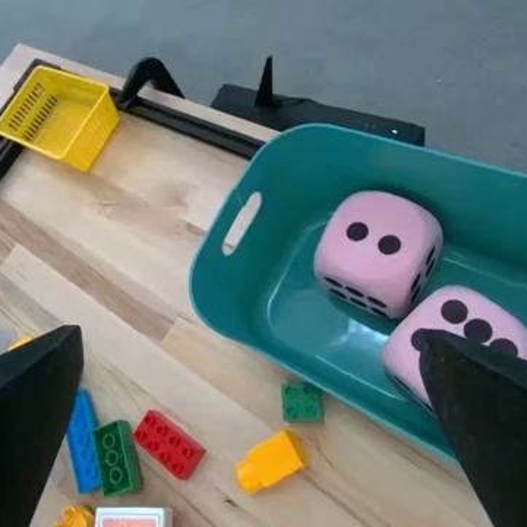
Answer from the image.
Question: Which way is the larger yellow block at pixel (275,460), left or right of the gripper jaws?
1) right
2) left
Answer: 1) right

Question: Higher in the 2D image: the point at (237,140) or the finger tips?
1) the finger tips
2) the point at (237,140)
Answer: 2) the point at (237,140)

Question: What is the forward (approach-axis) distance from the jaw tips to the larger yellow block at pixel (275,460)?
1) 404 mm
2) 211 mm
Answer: 2) 211 mm

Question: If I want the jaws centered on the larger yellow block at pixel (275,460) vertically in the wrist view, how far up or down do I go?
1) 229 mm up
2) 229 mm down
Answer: 2) 229 mm down

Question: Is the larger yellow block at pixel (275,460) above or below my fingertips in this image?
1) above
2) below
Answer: 2) below

